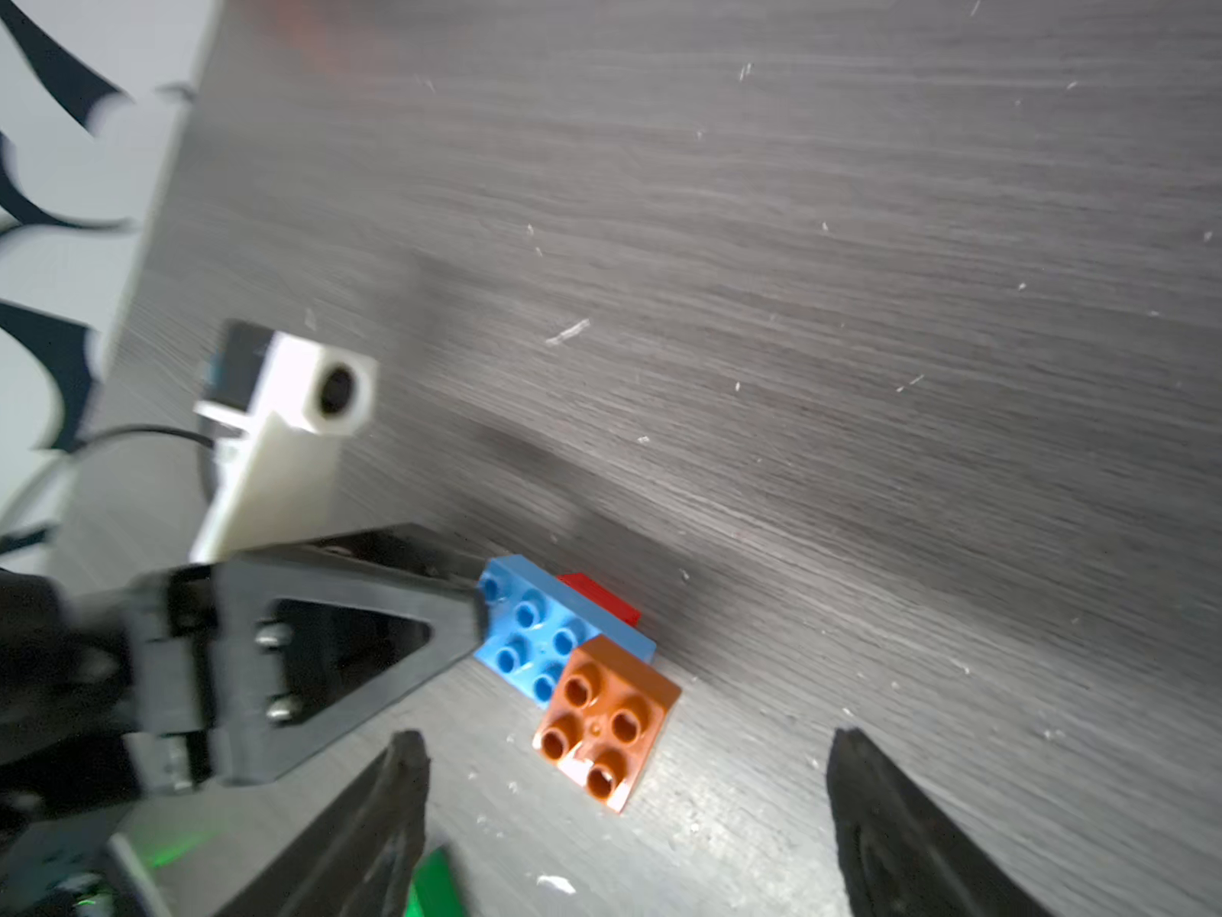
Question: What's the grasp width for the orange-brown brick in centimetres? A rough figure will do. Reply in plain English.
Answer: Width-wise, the orange-brown brick comes in at 3 cm.

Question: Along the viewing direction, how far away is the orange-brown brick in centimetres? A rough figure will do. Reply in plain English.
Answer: From where the picture was taken, the orange-brown brick is about 14 cm away.

